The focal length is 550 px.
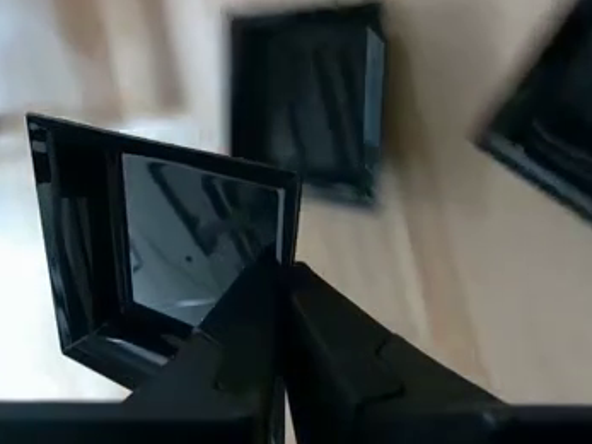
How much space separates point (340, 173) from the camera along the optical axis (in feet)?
0.583

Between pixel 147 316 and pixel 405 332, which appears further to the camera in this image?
pixel 405 332

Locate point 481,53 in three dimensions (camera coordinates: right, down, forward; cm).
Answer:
(5.1, -4.7, 15.7)

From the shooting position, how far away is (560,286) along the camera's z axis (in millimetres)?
158

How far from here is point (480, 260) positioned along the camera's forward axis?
0.170 metres

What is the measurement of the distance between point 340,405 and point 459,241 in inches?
4.46

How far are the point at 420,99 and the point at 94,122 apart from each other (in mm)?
179

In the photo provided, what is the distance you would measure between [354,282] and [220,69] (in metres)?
0.098

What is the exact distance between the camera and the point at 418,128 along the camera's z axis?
0.173 meters

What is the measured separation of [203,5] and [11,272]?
0.259 metres

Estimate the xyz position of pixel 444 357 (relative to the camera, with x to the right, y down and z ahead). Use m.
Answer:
(0.046, 0.043, 0.183)

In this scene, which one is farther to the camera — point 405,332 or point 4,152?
point 4,152

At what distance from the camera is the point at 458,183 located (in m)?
0.169

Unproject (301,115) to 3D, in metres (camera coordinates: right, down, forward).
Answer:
(0.001, -0.037, 0.189)

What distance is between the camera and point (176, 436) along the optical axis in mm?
35

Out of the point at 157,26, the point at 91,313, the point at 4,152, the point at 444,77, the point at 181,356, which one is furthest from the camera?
the point at 4,152

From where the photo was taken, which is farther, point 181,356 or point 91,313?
point 91,313

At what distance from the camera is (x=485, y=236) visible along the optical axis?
16.7cm

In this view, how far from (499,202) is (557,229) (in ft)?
0.053

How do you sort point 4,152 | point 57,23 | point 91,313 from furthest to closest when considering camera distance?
point 4,152 → point 57,23 → point 91,313

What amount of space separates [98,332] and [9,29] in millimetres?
261

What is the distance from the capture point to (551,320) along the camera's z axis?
0.161 meters

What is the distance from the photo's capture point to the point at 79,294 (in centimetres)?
13.7
